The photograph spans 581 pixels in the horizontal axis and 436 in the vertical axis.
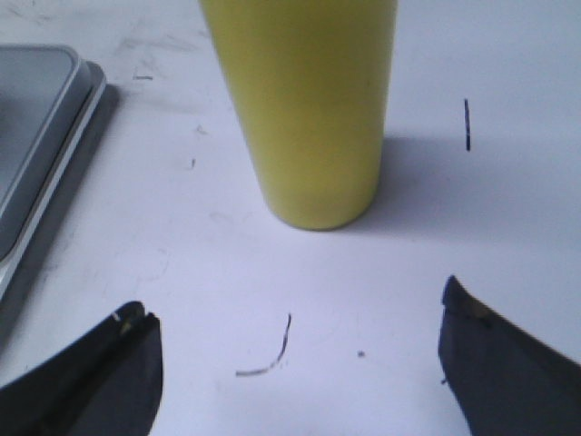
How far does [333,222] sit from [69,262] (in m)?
0.14

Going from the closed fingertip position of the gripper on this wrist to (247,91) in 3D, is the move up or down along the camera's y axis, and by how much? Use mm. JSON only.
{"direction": "up", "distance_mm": 72}

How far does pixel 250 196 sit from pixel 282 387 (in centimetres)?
10.2

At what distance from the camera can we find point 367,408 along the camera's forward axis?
19.1 centimetres

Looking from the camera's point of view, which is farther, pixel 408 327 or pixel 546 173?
pixel 546 173

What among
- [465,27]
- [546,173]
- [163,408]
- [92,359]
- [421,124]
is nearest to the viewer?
[92,359]

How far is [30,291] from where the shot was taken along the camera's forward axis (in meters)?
0.24

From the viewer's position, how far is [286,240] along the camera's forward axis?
0.24m

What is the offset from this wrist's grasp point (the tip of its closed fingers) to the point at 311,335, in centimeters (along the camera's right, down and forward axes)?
(0.8, 2.8, 9.2)

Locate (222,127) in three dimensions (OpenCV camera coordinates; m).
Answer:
(-0.041, -0.050, 0.280)

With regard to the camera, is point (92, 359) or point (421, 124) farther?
point (421, 124)

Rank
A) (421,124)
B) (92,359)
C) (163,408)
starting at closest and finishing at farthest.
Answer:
(92,359), (163,408), (421,124)

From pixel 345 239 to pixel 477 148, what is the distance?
0.303 feet

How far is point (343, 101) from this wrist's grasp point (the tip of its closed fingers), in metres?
0.08

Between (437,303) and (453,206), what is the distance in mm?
54

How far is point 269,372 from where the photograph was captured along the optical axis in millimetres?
203

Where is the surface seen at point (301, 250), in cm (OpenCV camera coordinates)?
(0.7, 2.2, 23.1)

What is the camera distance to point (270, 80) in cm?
14.6

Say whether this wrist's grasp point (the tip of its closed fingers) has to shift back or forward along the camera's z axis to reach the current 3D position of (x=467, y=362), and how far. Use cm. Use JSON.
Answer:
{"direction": "back", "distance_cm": 1.8}

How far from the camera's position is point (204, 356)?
21.0 cm

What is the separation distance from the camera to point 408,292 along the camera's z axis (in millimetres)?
214

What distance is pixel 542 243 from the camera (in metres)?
0.22

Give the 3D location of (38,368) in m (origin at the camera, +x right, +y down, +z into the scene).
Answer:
(-0.045, 0.029, 0.082)

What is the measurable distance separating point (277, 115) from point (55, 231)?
0.534 feet

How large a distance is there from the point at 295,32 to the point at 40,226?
7.90 inches

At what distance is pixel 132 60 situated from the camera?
0.32 metres
